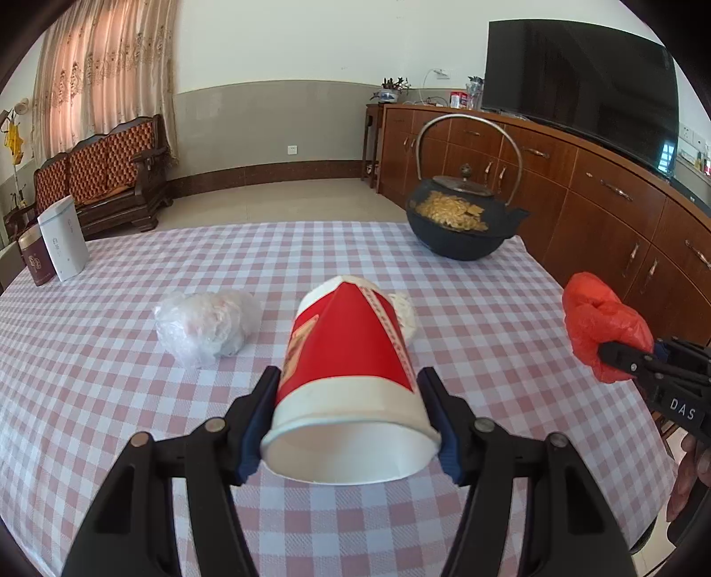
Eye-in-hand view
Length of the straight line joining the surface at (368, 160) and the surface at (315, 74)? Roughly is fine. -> approx 95 cm
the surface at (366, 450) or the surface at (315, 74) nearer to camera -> That's the surface at (366, 450).
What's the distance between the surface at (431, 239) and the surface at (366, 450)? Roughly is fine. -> Straight line: 27 cm.
